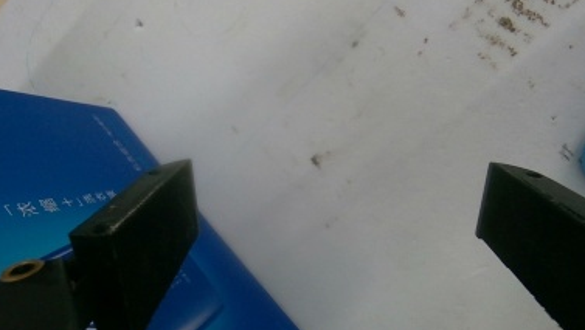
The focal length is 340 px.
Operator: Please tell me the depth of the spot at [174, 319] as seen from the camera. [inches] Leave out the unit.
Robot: 5.9
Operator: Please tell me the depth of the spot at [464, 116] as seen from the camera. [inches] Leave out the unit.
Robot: 7.6
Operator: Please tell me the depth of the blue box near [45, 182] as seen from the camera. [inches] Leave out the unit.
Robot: 5.9
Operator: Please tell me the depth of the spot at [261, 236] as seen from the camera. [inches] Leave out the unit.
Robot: 8.9
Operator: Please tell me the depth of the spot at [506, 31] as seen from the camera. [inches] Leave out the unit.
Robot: 7.3
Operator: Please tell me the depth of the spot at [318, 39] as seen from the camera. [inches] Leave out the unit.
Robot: 8.2
